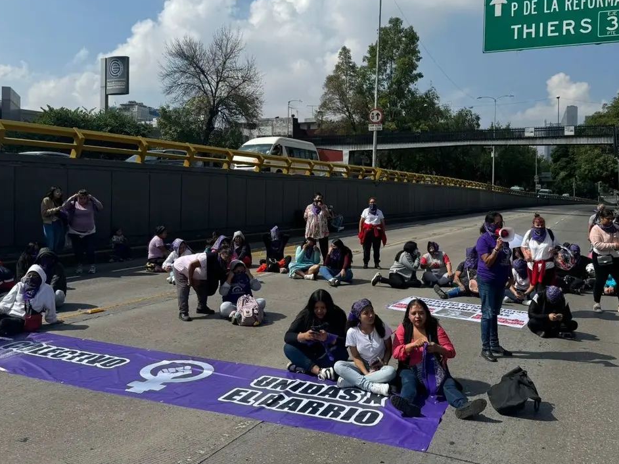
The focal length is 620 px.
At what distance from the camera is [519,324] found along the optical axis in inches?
360

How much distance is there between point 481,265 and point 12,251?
938cm

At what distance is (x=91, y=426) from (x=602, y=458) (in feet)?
12.7

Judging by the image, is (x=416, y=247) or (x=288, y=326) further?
(x=416, y=247)

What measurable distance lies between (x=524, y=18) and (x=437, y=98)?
5446cm

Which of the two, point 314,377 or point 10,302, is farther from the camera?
point 10,302

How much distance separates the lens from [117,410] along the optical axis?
540 cm

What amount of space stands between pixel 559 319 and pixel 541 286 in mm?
825

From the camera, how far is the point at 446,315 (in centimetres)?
980

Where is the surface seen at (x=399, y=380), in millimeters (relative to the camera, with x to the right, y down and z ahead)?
(854, 1391, 5879)

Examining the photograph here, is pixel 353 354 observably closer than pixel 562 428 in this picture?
No

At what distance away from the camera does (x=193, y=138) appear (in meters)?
41.7

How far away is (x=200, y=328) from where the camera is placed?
8418 mm

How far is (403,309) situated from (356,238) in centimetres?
1159

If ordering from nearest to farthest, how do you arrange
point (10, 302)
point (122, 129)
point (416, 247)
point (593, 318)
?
point (10, 302) → point (593, 318) → point (416, 247) → point (122, 129)

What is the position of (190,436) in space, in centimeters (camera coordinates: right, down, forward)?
(-90, 155, 485)

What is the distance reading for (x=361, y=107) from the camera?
65.8 metres

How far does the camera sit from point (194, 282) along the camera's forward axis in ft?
29.8

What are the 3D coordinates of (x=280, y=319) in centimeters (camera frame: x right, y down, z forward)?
(-42, 126, 914)

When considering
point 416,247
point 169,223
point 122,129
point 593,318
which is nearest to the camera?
point 593,318

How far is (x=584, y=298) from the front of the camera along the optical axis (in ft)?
37.6

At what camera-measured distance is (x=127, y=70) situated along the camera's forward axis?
2327 inches

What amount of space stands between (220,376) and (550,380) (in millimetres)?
3416
